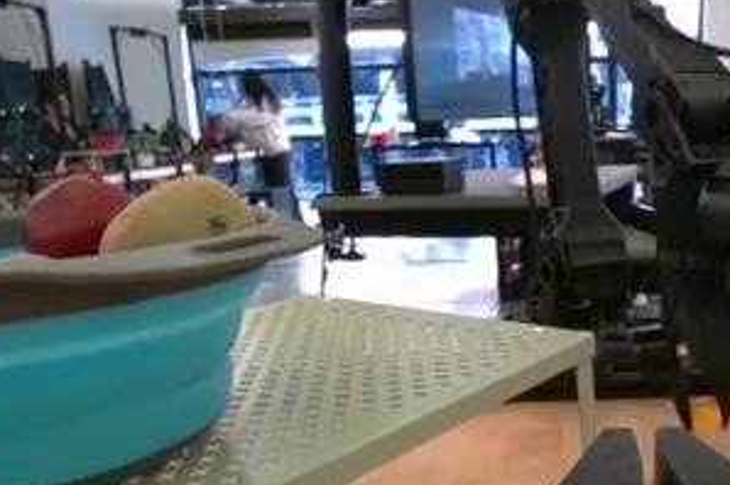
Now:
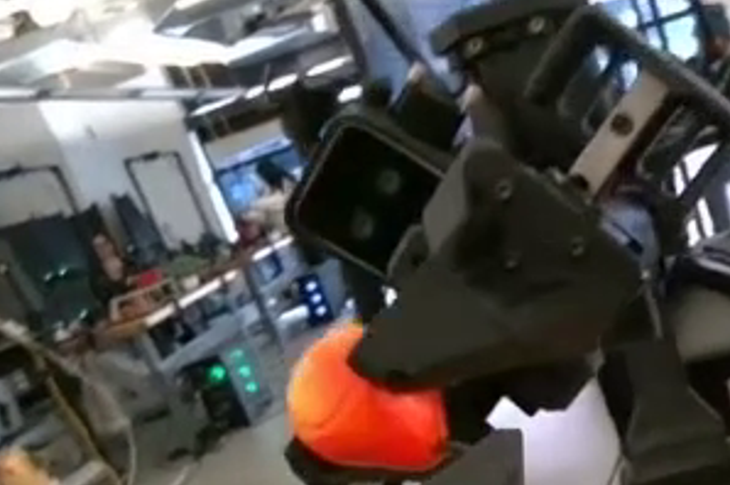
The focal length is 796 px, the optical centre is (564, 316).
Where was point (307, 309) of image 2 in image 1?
hidden
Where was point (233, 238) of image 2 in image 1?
[197, 138]
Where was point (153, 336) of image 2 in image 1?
hidden
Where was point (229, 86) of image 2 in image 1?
out of view
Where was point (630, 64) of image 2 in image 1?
moved
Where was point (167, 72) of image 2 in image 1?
out of view
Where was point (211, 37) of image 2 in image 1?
out of view
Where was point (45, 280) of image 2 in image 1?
out of view
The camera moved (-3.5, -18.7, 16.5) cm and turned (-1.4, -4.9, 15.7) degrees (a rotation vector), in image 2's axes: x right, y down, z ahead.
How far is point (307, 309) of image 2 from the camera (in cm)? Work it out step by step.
Match in image 1: hidden, so can't triangulate
Estimated depth ≈ 568.2 cm
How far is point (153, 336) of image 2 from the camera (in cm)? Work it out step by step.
Match in image 1: hidden, so can't triangulate
Estimated depth ≈ 472.8 cm
